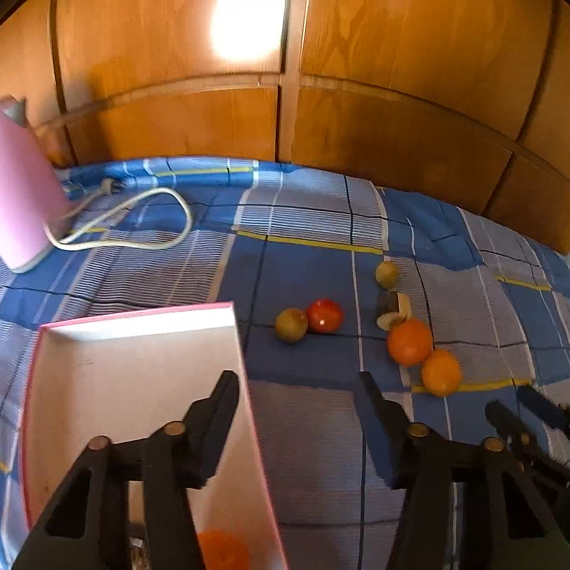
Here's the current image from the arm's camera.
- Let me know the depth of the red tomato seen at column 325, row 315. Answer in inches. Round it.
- approximately 9 in
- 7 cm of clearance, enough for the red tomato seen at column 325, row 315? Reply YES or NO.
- YES
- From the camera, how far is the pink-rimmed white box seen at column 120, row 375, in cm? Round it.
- approximately 18 cm
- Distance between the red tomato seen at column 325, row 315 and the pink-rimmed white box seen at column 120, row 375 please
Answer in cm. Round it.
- approximately 17 cm
